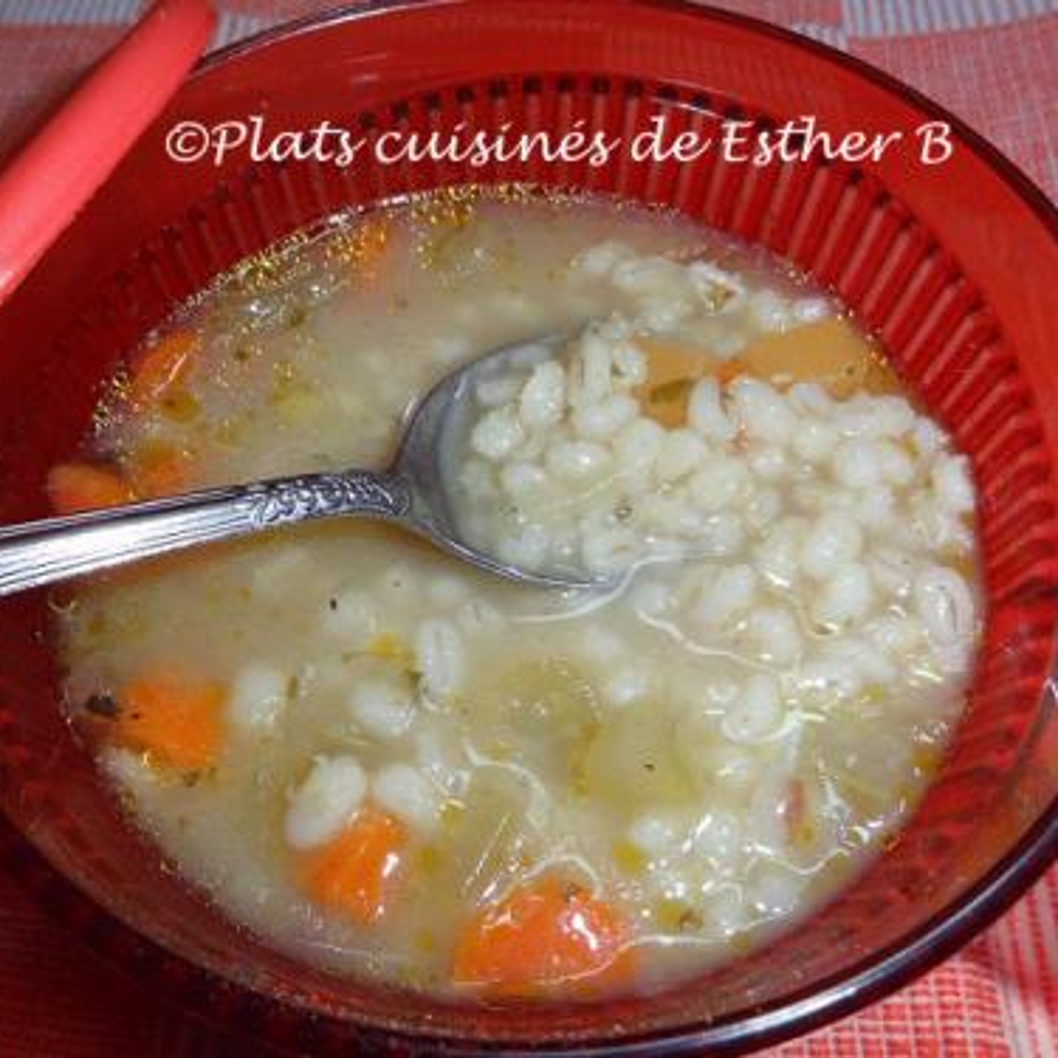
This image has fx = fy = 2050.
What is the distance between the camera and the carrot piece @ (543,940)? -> about 25.1 centimeters
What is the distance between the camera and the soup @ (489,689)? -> about 27.1 centimeters
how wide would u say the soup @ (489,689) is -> about 12.2 centimeters
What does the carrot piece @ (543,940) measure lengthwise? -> about 2.1 centimeters
